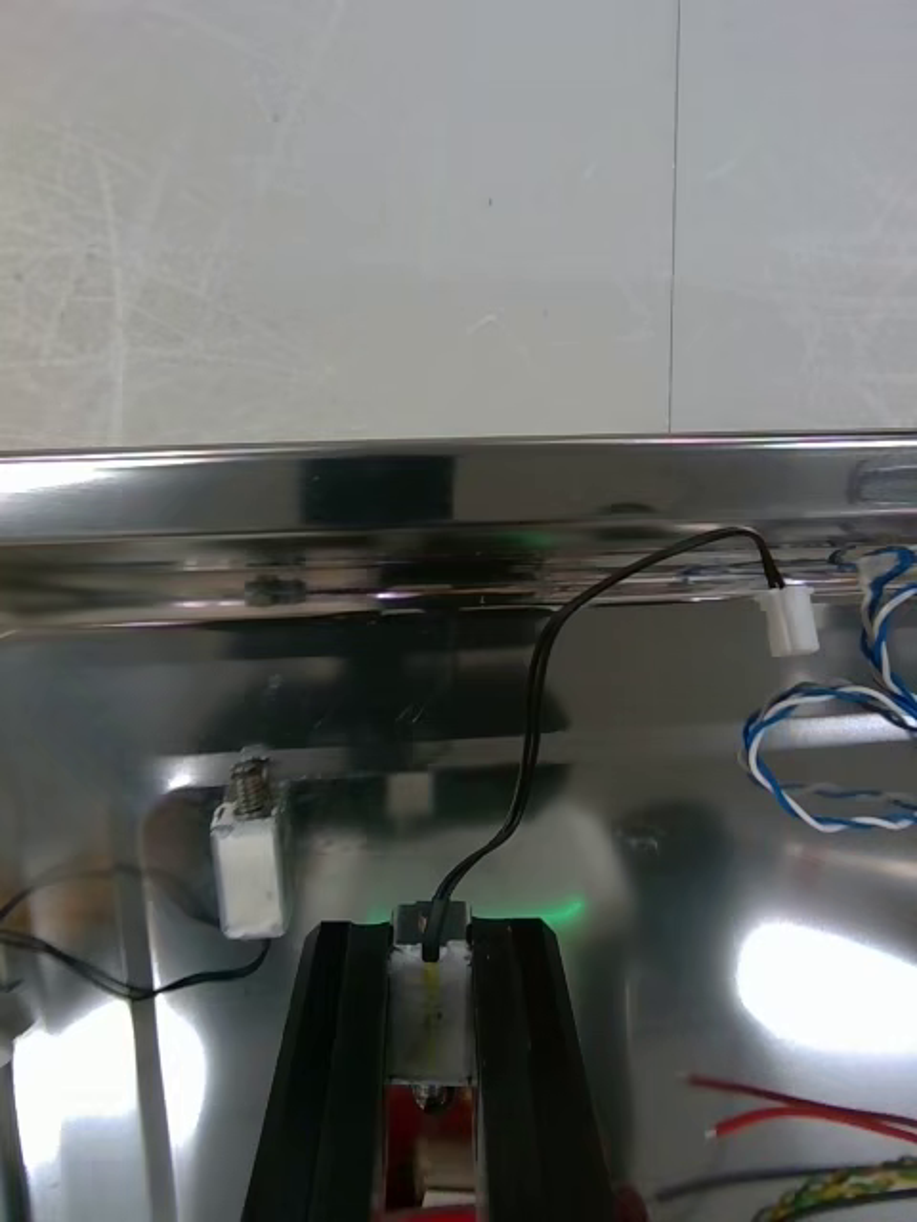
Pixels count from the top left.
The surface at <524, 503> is 30 millimetres above the table.
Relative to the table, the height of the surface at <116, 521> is 31 millimetres.
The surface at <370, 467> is 31 millimetres above the table.
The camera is 132 millimetres above the table.
